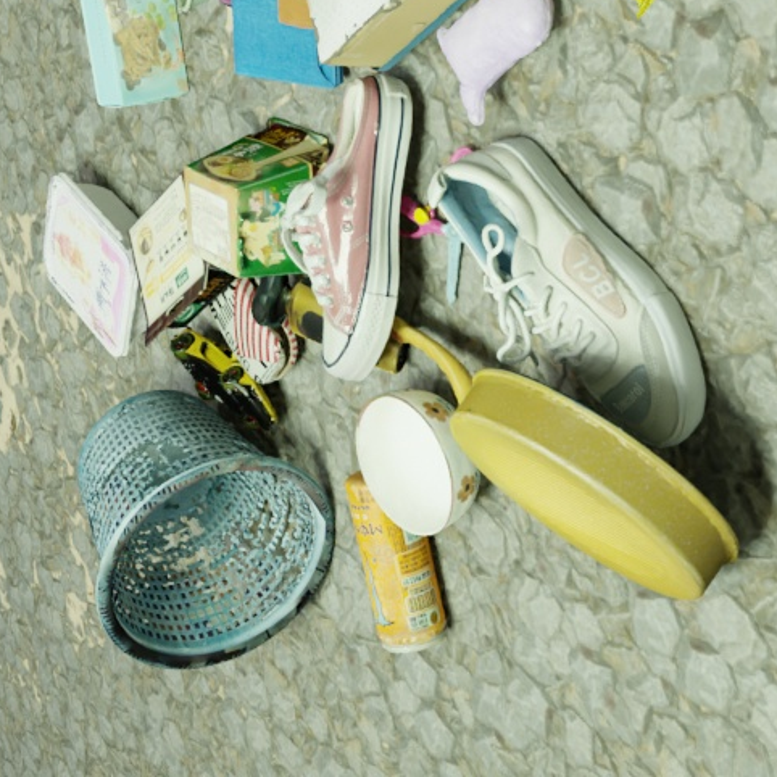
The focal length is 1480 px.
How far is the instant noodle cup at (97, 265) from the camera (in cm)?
153.3
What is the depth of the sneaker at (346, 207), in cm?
113.5
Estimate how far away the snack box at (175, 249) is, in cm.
133.1
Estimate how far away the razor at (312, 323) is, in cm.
123.4
